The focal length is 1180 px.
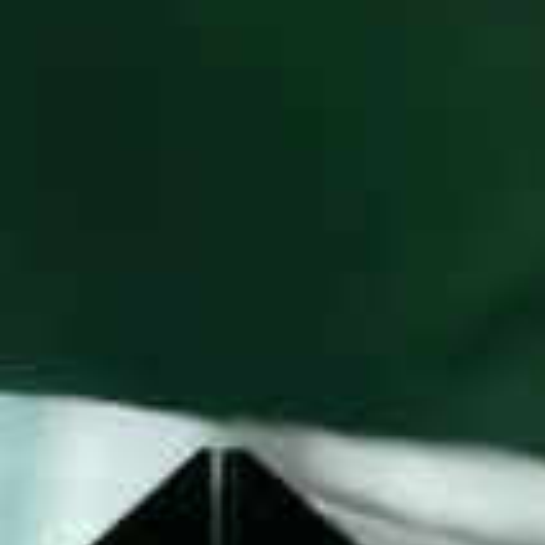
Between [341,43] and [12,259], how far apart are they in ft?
0.39

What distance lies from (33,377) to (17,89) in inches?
3.76

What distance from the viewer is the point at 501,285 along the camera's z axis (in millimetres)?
380

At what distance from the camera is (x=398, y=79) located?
0.35 m

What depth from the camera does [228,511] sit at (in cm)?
16.9

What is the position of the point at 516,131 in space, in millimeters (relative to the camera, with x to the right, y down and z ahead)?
(74, -43, 363)

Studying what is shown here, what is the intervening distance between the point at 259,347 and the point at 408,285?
0.05 meters

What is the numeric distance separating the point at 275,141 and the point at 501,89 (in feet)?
0.23

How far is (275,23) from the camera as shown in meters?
0.34

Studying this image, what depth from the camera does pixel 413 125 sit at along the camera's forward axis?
1.172 ft

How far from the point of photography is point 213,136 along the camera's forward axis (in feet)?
1.15

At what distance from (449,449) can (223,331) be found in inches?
3.47

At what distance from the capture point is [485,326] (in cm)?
38.5

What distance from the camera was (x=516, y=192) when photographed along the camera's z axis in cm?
37.1

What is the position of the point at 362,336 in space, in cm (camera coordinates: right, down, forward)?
(2.9, 2.1, 38.0)

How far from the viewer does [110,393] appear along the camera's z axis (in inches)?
14.98

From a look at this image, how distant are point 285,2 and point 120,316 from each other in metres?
0.11

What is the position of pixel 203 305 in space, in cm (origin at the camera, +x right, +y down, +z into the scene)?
(-2.2, 1.1, 37.0)
